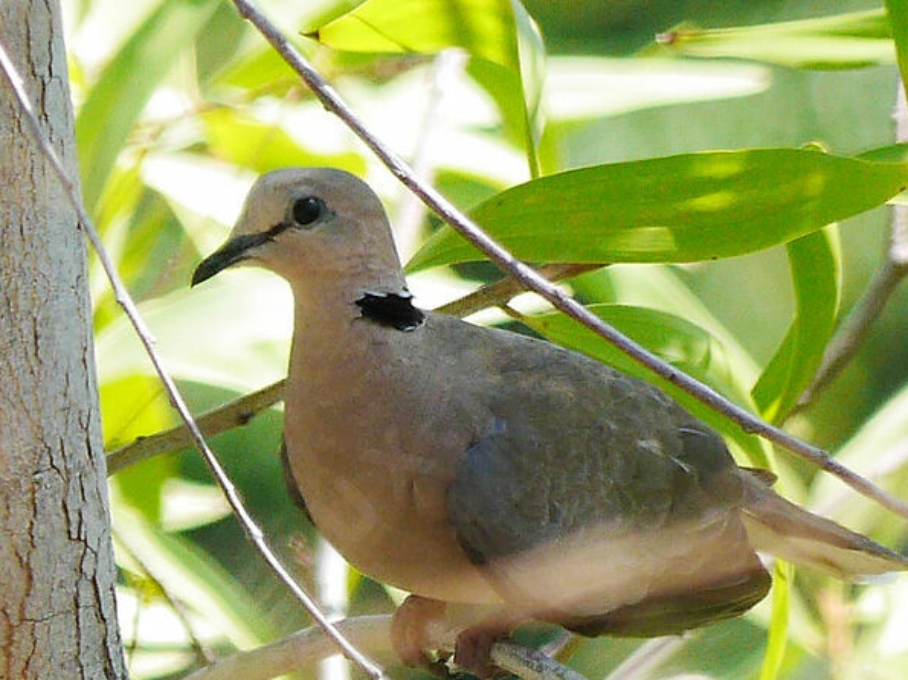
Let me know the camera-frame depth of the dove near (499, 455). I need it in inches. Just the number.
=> 28.1
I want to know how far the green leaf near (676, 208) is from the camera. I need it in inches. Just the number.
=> 26.1
